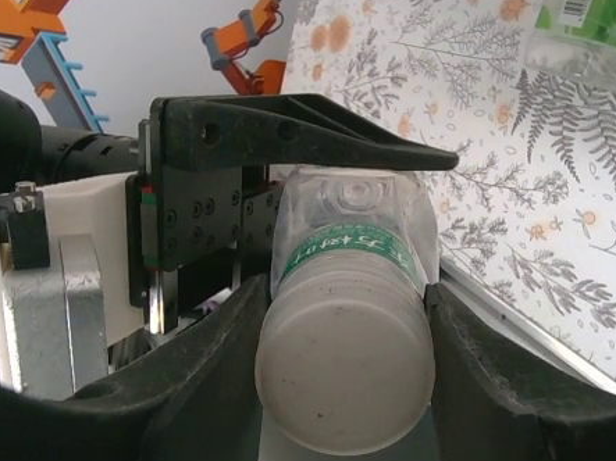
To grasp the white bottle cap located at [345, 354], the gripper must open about 3.8 centimetres.
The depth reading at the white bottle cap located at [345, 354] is 11.6 centimetres.
